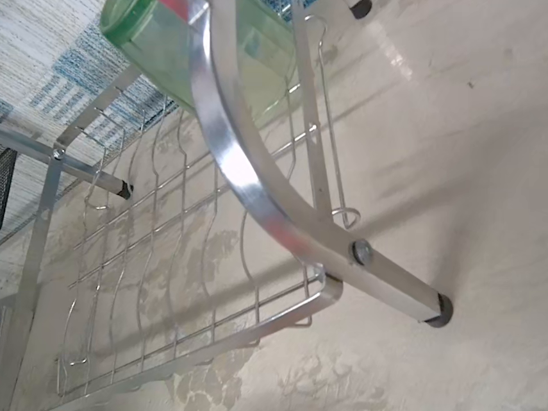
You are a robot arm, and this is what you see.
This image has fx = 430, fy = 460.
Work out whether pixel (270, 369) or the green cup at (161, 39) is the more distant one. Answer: pixel (270, 369)
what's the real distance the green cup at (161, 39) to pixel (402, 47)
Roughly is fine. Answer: about 16 centimetres
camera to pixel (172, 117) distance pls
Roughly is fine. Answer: about 50 centimetres
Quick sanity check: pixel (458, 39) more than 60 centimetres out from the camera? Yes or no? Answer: no
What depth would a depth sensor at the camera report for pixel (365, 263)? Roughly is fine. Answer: about 16 centimetres
